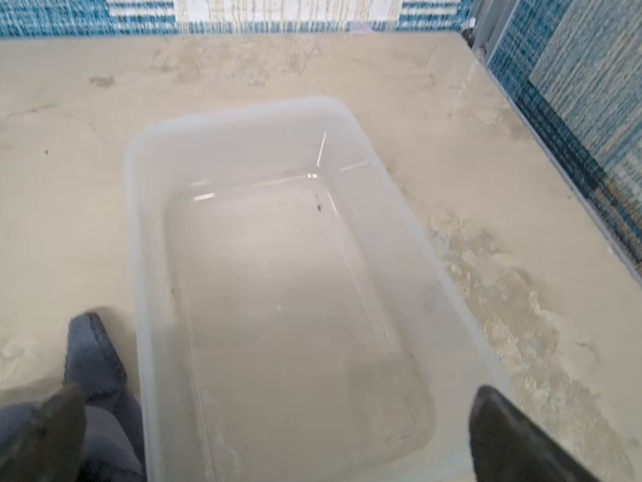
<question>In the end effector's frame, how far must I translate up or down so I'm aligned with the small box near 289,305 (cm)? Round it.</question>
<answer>Down: 8 cm.</answer>
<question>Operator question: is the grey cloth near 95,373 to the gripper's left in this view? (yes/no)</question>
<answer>Yes.</answer>
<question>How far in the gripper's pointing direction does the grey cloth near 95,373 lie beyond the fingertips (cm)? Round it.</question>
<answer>8 cm.</answer>
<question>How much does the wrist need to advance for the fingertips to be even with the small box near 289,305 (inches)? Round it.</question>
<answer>5 in.</answer>
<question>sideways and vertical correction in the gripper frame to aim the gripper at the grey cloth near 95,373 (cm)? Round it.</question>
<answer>Left: 10 cm, down: 8 cm.</answer>
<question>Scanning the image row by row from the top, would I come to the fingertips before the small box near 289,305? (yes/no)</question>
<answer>No.</answer>
